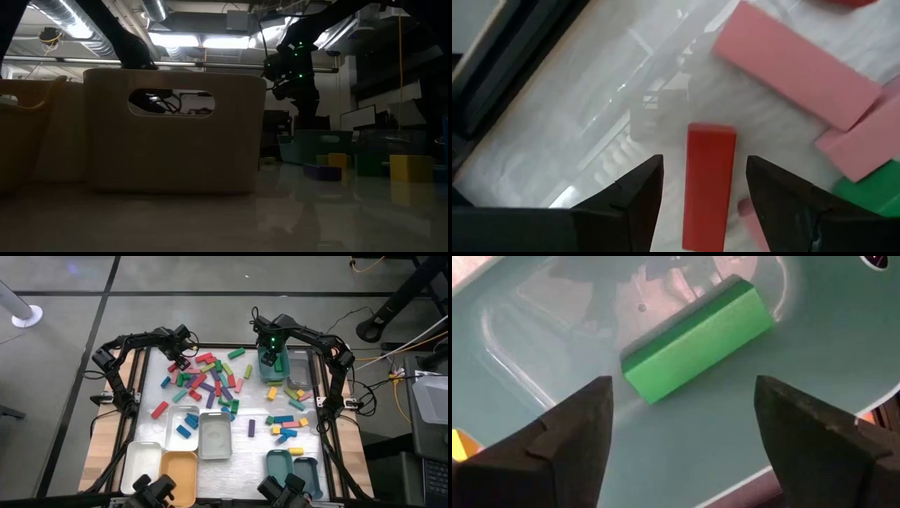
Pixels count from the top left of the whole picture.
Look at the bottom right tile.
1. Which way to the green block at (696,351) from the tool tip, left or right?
right
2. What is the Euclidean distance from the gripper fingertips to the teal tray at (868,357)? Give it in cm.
10.1 cm
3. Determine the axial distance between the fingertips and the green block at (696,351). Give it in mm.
90 mm
